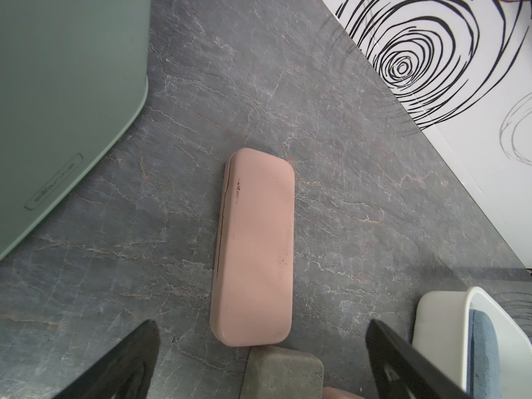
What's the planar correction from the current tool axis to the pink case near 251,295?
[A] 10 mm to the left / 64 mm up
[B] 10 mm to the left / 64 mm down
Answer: [B]
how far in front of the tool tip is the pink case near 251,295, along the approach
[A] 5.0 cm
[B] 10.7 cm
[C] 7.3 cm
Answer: [C]
